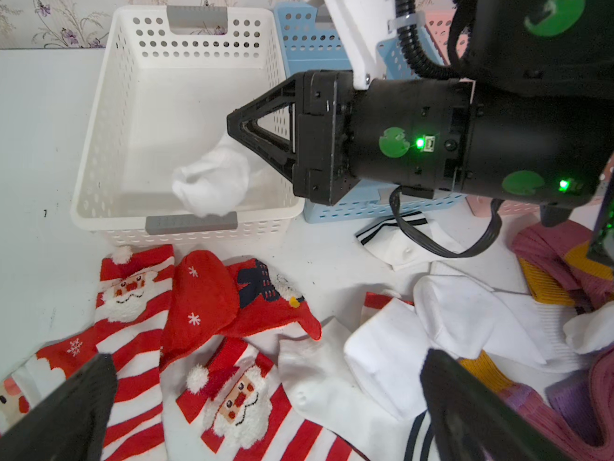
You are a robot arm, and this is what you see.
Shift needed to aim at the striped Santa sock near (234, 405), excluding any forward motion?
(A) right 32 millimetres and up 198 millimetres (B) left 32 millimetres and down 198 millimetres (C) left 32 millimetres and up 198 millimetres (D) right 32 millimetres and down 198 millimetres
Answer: B
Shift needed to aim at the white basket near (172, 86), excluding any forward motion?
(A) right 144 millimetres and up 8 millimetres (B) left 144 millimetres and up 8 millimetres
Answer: B
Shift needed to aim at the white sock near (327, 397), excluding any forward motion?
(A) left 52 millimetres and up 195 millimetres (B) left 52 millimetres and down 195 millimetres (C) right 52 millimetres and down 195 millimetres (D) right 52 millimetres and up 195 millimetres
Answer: C
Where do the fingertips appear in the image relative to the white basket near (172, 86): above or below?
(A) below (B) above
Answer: A
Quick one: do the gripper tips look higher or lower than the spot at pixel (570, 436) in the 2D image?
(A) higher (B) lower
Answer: A
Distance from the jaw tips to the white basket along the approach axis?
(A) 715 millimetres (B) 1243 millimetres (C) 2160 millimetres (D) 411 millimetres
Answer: D
